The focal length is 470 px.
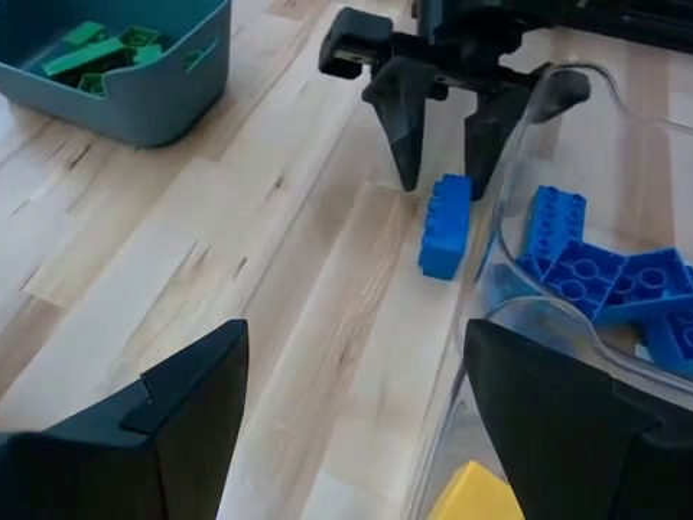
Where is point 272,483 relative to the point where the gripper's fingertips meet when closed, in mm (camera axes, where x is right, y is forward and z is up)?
(-40, 125, -94)

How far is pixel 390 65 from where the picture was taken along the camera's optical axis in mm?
292

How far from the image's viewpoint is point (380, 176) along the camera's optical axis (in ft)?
1.207

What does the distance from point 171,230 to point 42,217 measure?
94mm

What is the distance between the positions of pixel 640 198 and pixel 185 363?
40.0 cm

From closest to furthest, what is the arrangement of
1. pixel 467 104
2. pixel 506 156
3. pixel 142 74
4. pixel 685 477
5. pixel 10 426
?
pixel 685 477 → pixel 10 426 → pixel 142 74 → pixel 506 156 → pixel 467 104

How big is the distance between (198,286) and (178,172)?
0.107m

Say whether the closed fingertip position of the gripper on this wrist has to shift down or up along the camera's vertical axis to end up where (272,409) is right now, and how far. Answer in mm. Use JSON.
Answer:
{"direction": "down", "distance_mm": 63}

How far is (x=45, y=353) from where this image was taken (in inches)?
10.25

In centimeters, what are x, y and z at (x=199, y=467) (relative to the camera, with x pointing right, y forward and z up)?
(-2.6, 8.0, -3.7)

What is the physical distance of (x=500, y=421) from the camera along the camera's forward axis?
93 mm

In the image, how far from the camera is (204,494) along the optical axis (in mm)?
83

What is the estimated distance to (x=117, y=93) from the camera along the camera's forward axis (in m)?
0.297

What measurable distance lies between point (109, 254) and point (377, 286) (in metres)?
0.182

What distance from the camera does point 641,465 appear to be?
60mm

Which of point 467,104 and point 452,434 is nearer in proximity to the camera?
point 452,434

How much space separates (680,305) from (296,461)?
0.228 meters

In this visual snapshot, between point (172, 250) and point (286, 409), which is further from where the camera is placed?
point (172, 250)

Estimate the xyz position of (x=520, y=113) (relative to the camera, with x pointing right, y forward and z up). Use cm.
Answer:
(11.5, 32.2, 9.8)

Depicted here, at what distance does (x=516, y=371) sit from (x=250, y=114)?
36.1cm

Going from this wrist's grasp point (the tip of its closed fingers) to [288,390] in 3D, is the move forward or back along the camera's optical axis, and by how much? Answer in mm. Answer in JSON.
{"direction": "forward", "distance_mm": 154}

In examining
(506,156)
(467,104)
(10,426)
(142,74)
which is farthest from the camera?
(467,104)

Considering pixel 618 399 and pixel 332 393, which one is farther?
pixel 332 393

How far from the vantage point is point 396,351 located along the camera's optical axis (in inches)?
11.20

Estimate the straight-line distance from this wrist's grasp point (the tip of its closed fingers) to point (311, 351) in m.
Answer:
0.174

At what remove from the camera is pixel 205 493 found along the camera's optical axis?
0.084 m

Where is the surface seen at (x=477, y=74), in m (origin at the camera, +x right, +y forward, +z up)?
(0.087, 0.322, 0.125)
